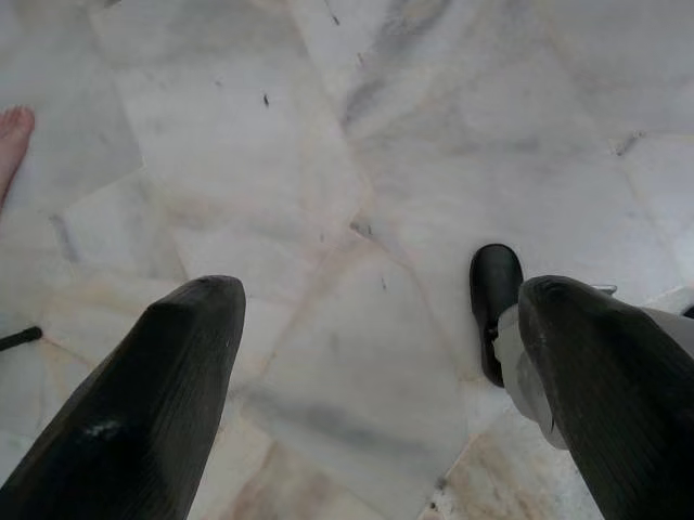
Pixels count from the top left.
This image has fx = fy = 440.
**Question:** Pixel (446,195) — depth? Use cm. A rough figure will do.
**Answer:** Approximately 64 cm.

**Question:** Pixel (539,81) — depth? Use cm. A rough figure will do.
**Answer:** Approximately 62 cm.

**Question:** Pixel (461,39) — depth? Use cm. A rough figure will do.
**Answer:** Approximately 64 cm.

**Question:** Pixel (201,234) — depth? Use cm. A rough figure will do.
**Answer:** Approximately 74 cm.

